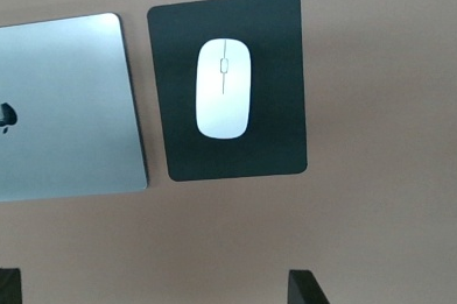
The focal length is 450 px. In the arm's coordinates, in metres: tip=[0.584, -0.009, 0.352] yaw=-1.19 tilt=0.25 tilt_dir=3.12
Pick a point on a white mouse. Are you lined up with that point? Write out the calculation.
White mouse: pixel (223, 66)
Going straight down, the gripper lands at: (205, 68)
Gap right in the picture ≈ 0.018 m
Gap up in the picture ≈ 0.002 m
Picture right, in the arm's axes = (cos(yaw), sin(yaw)) = (cos(-1.19), sin(-1.19)) = (0.372, -0.928)
Picture up, in the arm's axes = (-sin(yaw), cos(yaw)) = (0.928, 0.372)
Move = gap right × picture right + gap up × picture up = 0.018 × (0.372, -0.928) + 0.002 × (0.928, 0.372) = (0.009, -0.016) m
Goal = tip + move = (0.584, -0.009) + (0.009, -0.016) = (0.593, -0.025) m
Length of the move = √(0.009² + (-0.016)²) = 0.018 m
Lined up (within 0.02 m)? 0.018 < 0.02, so yes
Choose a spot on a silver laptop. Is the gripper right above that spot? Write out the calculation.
Silver laptop: pixel (19, 111)
Going straight down, the gripper lands at: (205, 68)
Gap right in the picture ≈ -0.215 m
Gap up in the picture ≈ -0.050 m
Picture right, in the arm's axes = (cos(yaw), sin(yaw)) = (cos(-1.19), sin(-1.19)) = (0.372, -0.928)
Picture up, in the arm's axes = (-sin(yaw), cos(yaw)) = (0.928, 0.372)
Move = gap right × picture right + gap up × picture up = -0.215 × (0.372, -0.928) + (-0.050) × (0.928, 0.372) = (-0.126, 0.181) m
Goal = tip + move = (0.584, -0.009) + (-0.126, 0.181) = (0.458, 0.172) m
Length of the move = √((-0.126)² + 0.181²) = 0.221 m
Lined up (within 0.02 m)? 0.221 ≥ 0.02, so no
